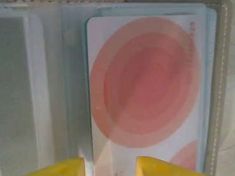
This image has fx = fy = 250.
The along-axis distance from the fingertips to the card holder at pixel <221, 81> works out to 6 centimetres.
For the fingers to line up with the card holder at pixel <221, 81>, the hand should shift 6 centimetres right.
